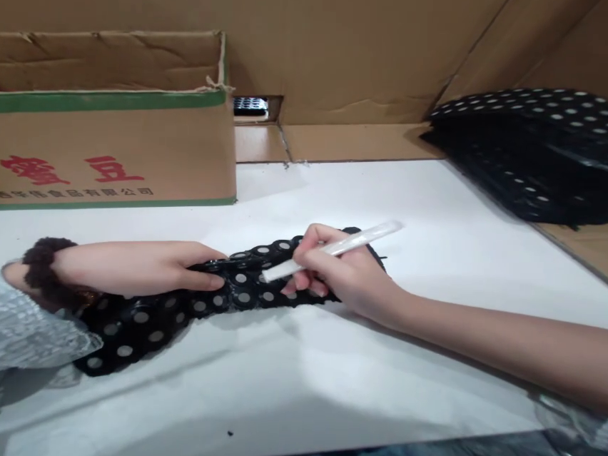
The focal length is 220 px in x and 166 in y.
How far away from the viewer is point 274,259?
0.680 ft

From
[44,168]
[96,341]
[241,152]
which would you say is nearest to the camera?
[96,341]

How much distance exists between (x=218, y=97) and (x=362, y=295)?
0.223m

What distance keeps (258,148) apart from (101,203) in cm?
28.4

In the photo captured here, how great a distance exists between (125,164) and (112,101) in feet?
0.348

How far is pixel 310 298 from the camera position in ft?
0.696

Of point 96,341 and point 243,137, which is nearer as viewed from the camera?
point 96,341

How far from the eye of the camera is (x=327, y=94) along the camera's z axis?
445mm

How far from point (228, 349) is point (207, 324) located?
0.101ft

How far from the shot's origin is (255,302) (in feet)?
0.612

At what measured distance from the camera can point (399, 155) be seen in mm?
446

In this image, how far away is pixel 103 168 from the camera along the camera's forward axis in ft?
0.638

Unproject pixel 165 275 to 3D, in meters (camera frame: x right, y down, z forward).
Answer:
(-0.090, 0.042, 0.131)

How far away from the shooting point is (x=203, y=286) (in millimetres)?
167

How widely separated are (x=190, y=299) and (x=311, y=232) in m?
0.133

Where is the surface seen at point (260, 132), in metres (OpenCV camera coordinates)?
(-0.090, -0.260, 0.451)

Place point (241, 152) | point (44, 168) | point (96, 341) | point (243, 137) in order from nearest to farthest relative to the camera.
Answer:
point (96, 341)
point (44, 168)
point (241, 152)
point (243, 137)

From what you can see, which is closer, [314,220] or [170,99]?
[170,99]

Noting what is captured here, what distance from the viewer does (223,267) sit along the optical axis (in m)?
0.181

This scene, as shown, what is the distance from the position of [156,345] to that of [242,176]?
0.300 metres

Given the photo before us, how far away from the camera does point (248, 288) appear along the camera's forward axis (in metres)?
0.193

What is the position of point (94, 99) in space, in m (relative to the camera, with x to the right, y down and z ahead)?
(-0.153, -0.126, 0.137)

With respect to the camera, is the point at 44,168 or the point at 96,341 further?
the point at 44,168
